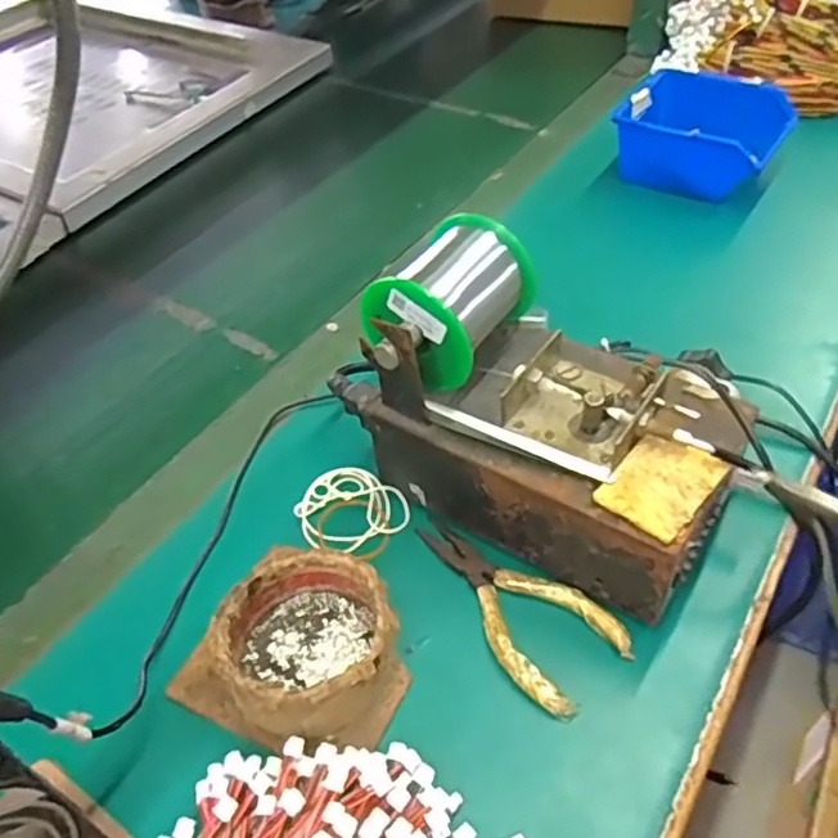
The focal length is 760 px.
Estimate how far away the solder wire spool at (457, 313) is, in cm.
41.3
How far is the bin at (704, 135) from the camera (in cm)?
69.7
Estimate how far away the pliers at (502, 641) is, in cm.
40.0
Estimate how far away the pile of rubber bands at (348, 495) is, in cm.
45.4
